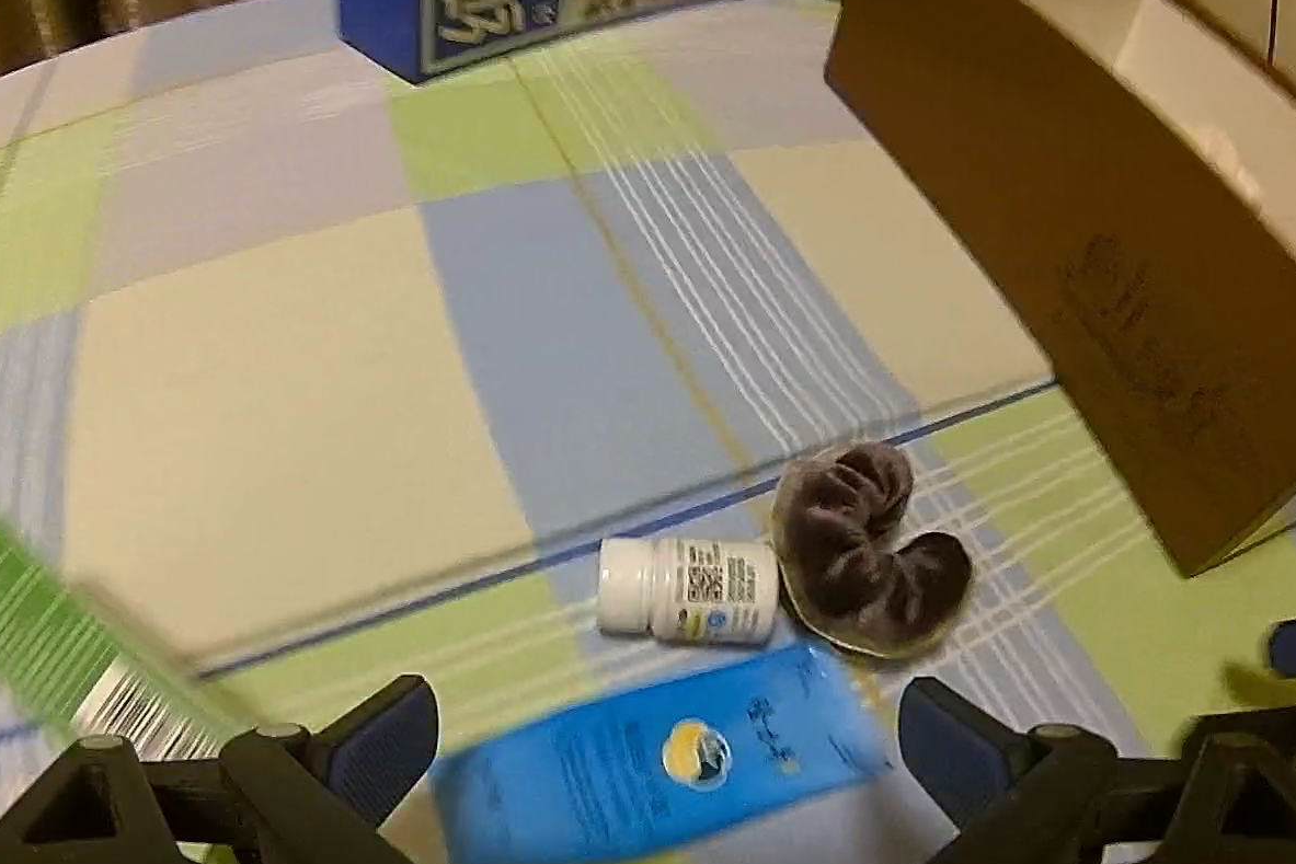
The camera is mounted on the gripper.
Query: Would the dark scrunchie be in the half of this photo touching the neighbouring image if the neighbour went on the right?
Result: Yes
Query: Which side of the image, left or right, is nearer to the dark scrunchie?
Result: Right
